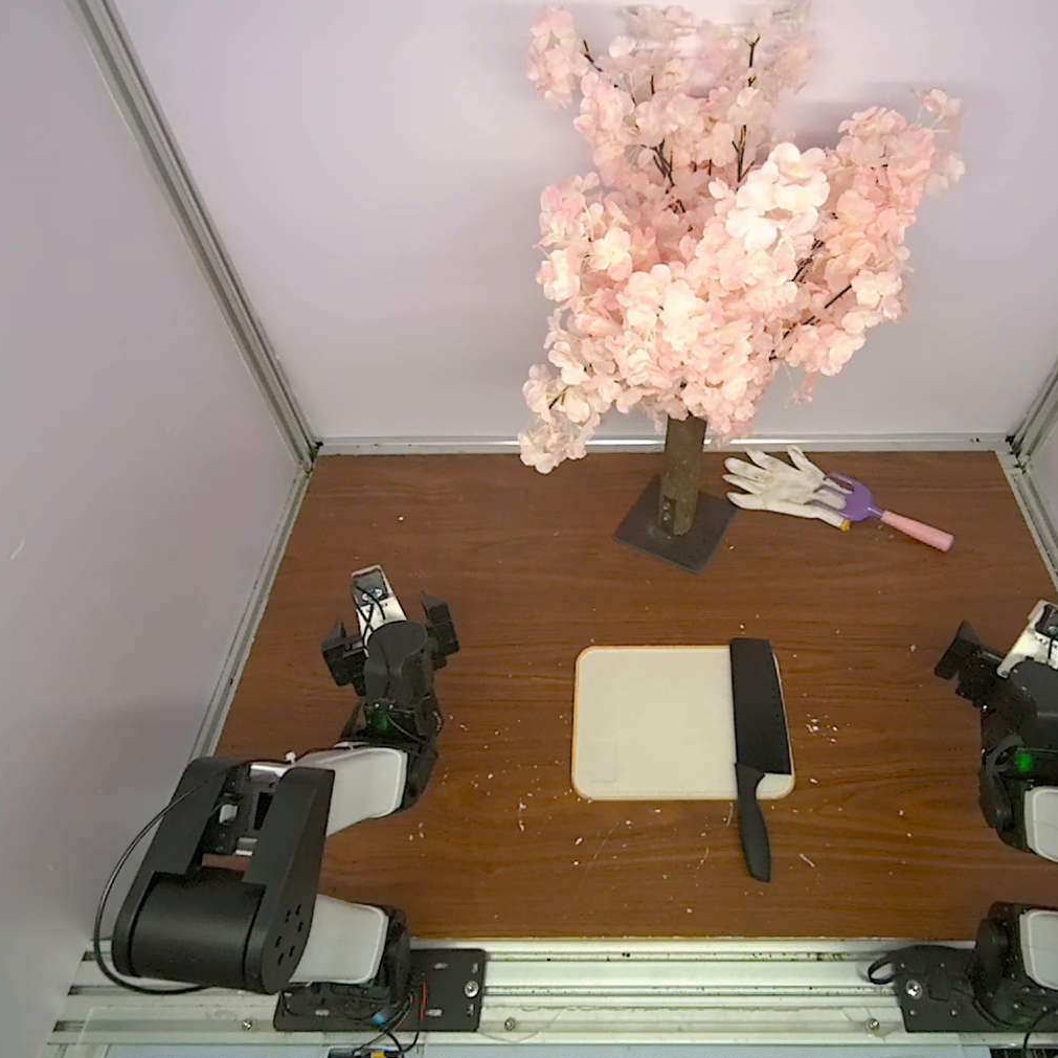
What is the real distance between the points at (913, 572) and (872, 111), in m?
0.616
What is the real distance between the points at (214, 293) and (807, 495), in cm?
88.2
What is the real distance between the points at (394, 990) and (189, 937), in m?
0.311
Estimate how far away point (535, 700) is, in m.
0.958
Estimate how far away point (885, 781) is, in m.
0.893
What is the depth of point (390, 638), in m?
0.723
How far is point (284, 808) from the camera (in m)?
0.472
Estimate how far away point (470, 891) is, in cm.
81.8
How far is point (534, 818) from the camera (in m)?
0.863
